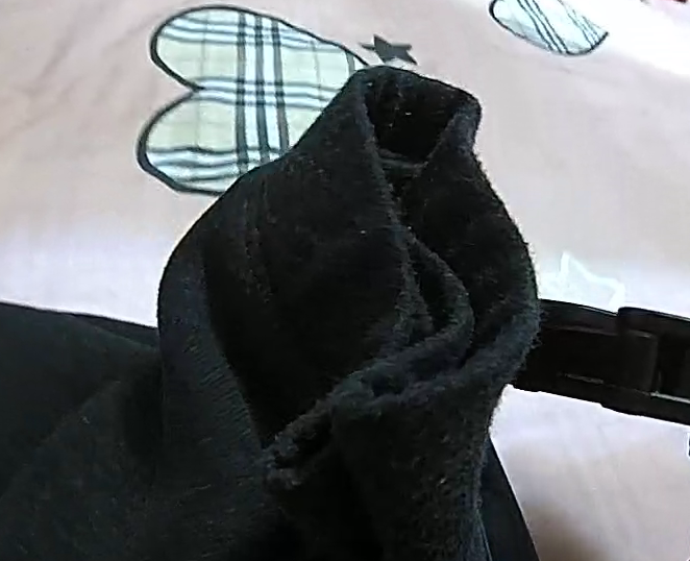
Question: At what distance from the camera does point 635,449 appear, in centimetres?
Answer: around 27.5 cm

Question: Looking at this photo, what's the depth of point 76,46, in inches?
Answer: around 14.6 in

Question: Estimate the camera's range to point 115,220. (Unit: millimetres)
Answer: around 285 mm

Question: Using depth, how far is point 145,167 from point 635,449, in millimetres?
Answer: around 278 mm

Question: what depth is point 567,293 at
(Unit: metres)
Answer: around 0.338 m

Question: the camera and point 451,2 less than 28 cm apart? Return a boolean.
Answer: false

